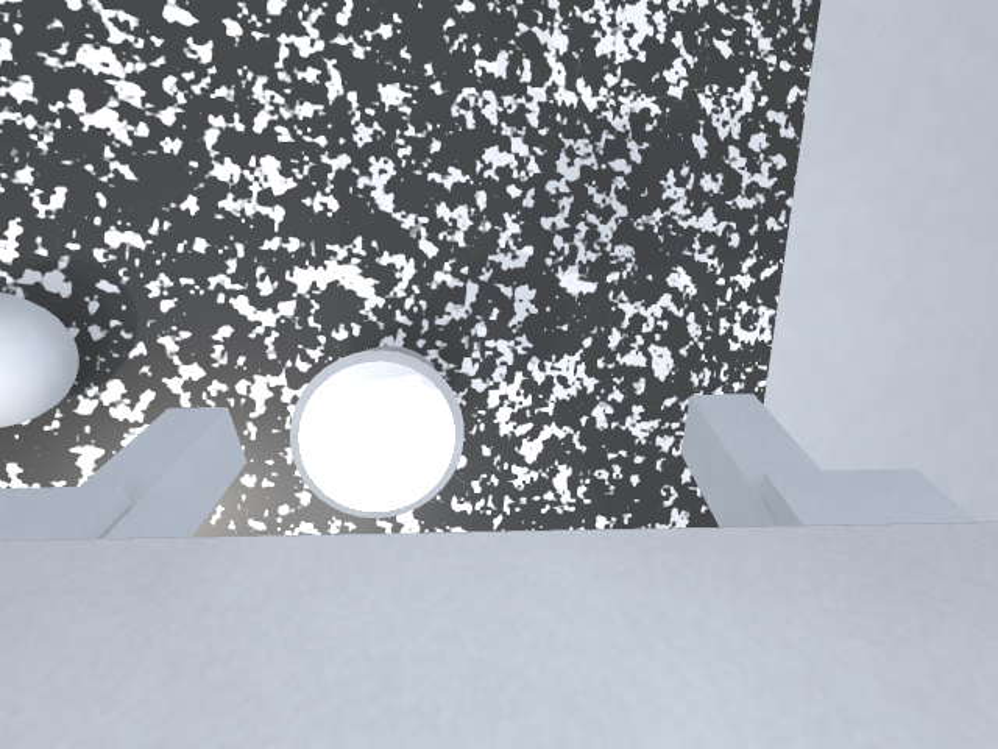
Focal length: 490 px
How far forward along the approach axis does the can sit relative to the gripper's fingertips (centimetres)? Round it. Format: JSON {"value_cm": 6}
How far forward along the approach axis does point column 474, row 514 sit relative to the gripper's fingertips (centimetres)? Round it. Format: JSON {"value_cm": 15}
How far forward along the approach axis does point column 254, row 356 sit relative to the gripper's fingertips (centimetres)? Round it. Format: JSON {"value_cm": 17}
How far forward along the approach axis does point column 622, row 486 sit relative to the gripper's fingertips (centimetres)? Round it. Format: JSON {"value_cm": 17}
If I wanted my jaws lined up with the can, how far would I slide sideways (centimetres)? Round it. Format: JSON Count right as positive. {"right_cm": -4}
